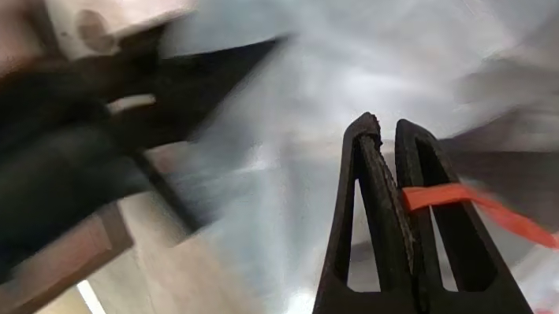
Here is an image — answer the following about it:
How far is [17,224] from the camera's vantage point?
0.649 ft

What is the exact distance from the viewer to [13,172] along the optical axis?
19.6 cm

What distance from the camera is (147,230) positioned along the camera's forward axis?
916 millimetres

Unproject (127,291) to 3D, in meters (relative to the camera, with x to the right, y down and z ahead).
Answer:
(-0.290, 0.261, 1.029)

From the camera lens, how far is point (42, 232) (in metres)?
0.202

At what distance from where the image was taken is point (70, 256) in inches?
34.15

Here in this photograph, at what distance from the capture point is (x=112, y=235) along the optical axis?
3.015ft

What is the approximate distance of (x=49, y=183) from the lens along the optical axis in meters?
0.201

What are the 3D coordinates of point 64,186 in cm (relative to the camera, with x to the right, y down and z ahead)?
(-8.0, 1.1, 20.4)

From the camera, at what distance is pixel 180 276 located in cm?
90.9

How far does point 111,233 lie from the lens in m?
0.918
